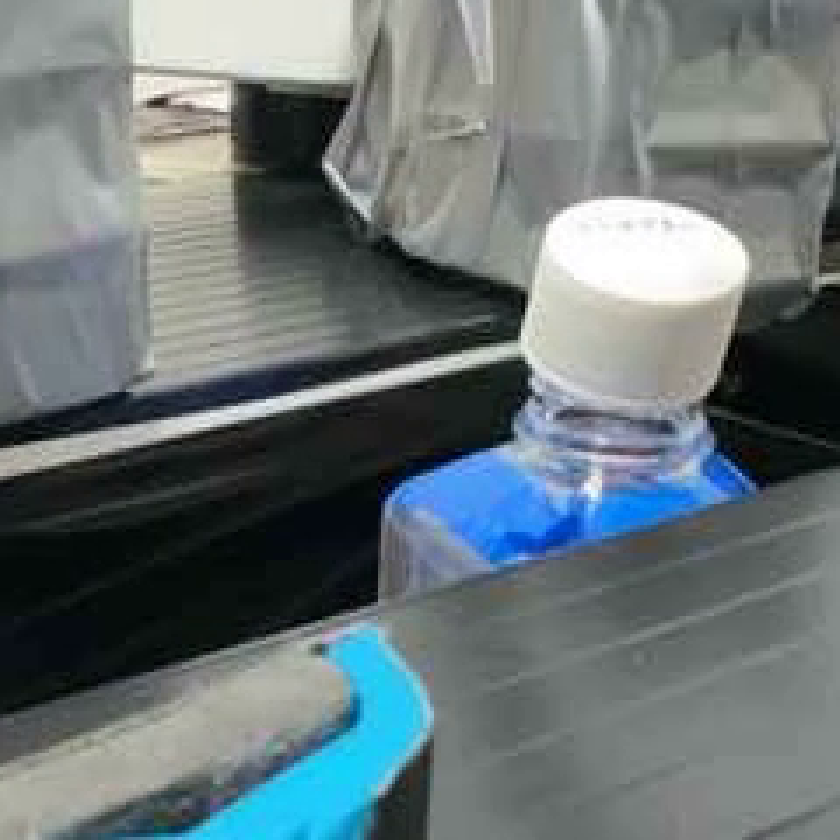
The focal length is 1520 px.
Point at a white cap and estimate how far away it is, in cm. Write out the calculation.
Pixel: (642, 278)
Edge pixels: (609, 403), (659, 203)
Span in the image = sqrt((659 - 609)^2 + (403 - 203)^2) = 206 px
True span ≈ 4.1 cm
Distance = focal length * true span / span in the image = 1520 * 4.1 / 206 = 30.3 cm
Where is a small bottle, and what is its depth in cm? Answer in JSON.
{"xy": [610, 453], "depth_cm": 29.9}
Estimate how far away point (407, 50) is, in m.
0.444
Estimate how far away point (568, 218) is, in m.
0.295
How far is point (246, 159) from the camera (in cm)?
64.1
